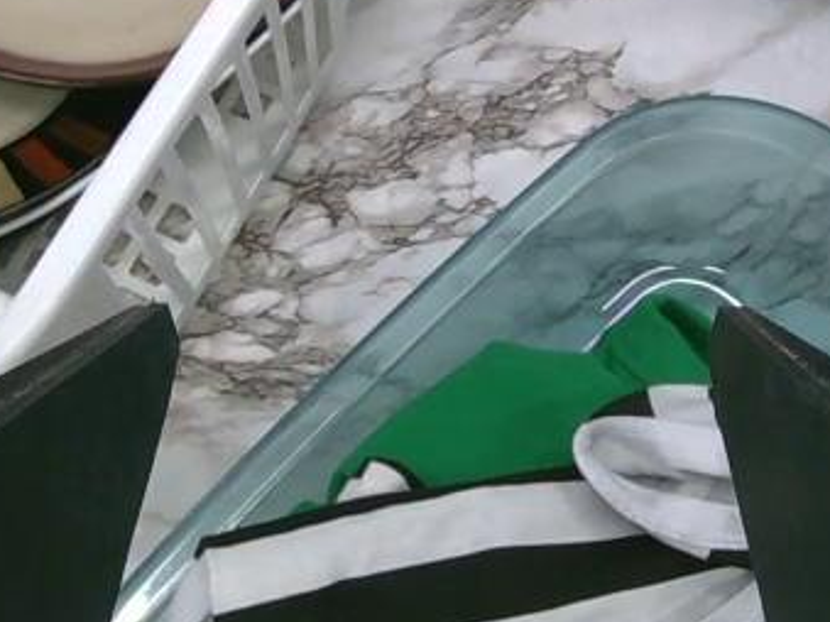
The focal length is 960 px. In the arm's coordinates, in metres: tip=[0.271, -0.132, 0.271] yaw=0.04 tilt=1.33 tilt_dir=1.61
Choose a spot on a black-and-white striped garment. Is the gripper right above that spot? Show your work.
Black-and-white striped garment: at (427, 591)
Where the gripper would land: (452, 504)
Gap right in the picture: about -0.007 m
Gap up in the picture: about -0.025 m
Picture right, in the arm's axes = (cos(yaw), sin(yaw)) = (cos(0.04), sin(0.04)) = (0.999, 0.040)
Picture up, in the arm's axes = (-sin(yaw), cos(yaw)) = (-0.040, 0.999)
Move = gap right * picture right + gap up * picture up = -0.007 * (0.999, 0.040) + (-0.025) * (-0.040, 0.999) = (-0.006, -0.025) m
New position = tip + move = (0.271, -0.132) + (-0.006, -0.025) = (0.265, -0.157) m
Length of the move = sqrt((-0.006)^2 + (-0.025)^2) = 0.026 m
Lined up (within 0.02 m)? 0.026 >= 0.02, so no
